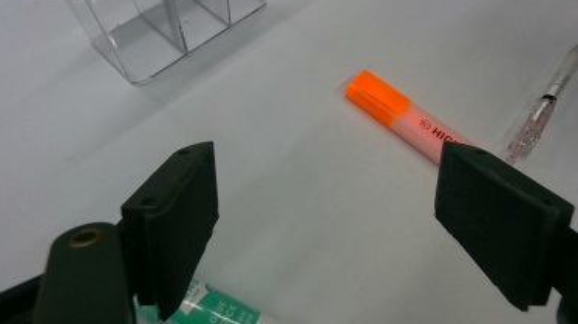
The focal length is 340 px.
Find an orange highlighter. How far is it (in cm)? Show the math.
Position in the image: (416, 127)
Opposite edges: (396, 133), (417, 104)
Apparent size = sqrt((417 - 396)^2 + (133 - 104)^2) = 36 px
True size: about 2.4 cm
Depth = focal length * true size / apparent size = 340 * 2.4 / 36 = 22.7 cm
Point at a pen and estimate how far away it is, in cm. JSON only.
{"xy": [526, 138], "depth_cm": 23.1}
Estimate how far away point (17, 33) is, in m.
0.240
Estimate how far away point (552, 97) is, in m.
0.245
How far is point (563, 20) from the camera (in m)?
0.303
